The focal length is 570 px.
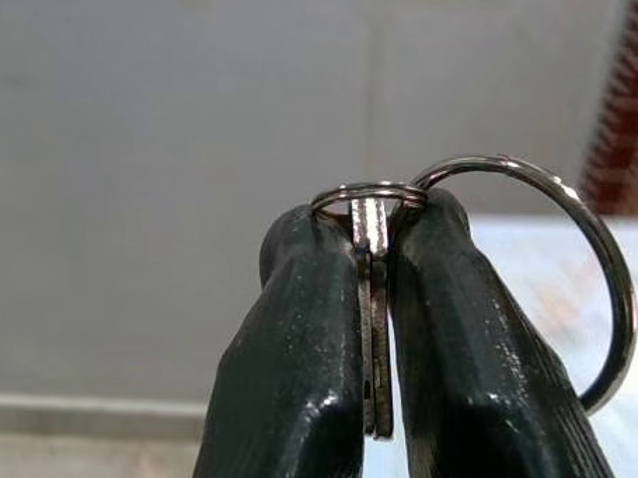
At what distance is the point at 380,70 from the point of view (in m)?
0.714

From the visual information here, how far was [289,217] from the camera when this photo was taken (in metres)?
0.094

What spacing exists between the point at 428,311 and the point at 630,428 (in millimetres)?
225

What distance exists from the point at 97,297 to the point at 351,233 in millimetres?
889

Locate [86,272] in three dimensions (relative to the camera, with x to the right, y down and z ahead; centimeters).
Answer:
(-35.8, 5.0, 88.0)

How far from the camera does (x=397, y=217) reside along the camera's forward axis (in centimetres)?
9.5

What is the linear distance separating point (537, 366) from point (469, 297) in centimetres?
1.1

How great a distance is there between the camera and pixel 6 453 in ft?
3.365

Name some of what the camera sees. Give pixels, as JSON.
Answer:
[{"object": "steel ring", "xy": [609, 279]}]

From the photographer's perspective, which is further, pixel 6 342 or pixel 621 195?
pixel 6 342

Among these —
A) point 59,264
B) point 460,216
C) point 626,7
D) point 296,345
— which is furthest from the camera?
point 59,264

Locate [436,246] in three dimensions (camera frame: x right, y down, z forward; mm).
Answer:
(17, 1, 81)

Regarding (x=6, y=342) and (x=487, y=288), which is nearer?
(x=487, y=288)

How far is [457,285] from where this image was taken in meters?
0.072

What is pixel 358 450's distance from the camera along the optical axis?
2.51 inches

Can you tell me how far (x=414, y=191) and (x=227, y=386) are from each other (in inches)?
1.84

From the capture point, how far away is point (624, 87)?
675 mm

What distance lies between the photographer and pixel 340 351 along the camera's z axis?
0.208 ft
